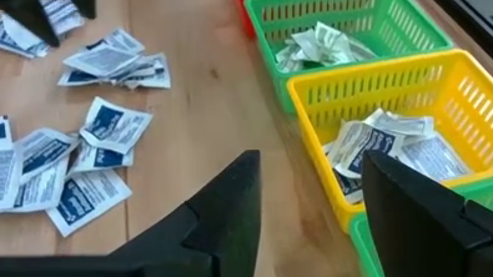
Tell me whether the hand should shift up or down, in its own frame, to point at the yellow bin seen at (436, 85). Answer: In the end effector's frame, the vertical direction toward the yellow bin seen at (436, 85) is down.
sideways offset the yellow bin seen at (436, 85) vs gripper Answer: Roughly 0.117m right for the yellow bin seen at (436, 85).
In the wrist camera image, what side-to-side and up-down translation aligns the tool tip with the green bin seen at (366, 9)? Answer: Shift it 0.073m right and 0.001m up.
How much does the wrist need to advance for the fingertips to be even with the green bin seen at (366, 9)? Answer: Roughly 0.322m.
